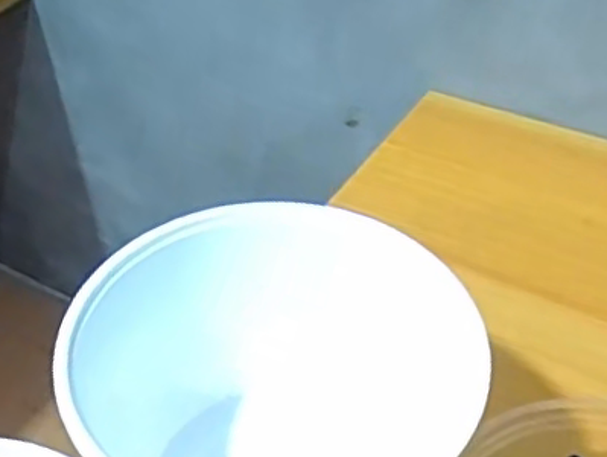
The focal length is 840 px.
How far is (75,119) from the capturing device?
946 millimetres

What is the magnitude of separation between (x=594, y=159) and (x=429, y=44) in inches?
5.80

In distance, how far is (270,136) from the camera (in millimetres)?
829

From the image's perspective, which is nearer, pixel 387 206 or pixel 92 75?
pixel 387 206

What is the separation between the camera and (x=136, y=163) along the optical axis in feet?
3.101

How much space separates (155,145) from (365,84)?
0.281m

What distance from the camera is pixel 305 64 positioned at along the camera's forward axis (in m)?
0.743

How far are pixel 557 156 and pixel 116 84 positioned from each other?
474mm

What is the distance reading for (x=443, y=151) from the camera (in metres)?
0.614

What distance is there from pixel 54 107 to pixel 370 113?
417 mm

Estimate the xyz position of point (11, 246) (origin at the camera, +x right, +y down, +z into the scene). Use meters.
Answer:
(-0.439, 0.025, 1.228)

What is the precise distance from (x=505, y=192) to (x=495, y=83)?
4.30 inches

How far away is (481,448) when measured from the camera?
1.199ft

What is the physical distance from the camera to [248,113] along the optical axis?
0.821 metres

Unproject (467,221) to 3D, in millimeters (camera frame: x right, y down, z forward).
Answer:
(103, -3, 565)

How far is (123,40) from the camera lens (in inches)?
33.48

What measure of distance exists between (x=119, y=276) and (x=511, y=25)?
0.381m

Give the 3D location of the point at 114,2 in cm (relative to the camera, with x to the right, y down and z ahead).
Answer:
(-18.4, -21.6, 82.3)

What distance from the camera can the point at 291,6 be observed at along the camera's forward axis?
0.708 metres
